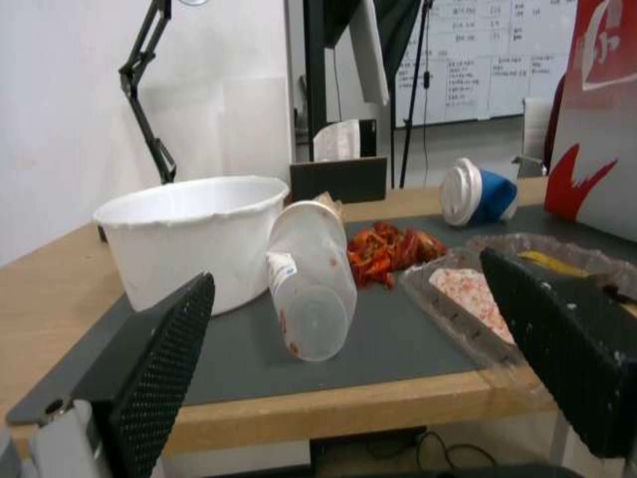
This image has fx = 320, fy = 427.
**As seen in the photo, which lies farther from the camera: the cup at (312, 279) or the red scraps at (385, 247)? Tell me briefly.**
I'd go with the red scraps.

**How far away does the spot at pixel (486, 296) sit from the point where this was shot (m)? Roughly is fine. Tell me briefly.**
The depth is 0.31 metres.

**Is the spot at pixel (359, 171) at a shallower depth than the spot at pixel (438, 92)? Yes or no?**
Yes.

**Which is the closer of the two, the spot at pixel (173, 388) or the spot at pixel (447, 95)? Tell me briefly.**
Going with the spot at pixel (173, 388).

**What distance is the spot at pixel (498, 119) from the camera at (m)? Roughly is fine. Tell me briefly.**
That's 2.63 metres.

**For the log: distance between the cup at (312, 279) and the spot at pixel (173, 388) (m)? Roughly is fine. Tell me briefly.**
Somewhere around 0.20 metres.

**Next, the distance between the red scraps at (385, 247) and the spot at pixel (364, 83). Answer in m. Roughly is fine. Tell me briefly.**
About 1.16 metres apart.

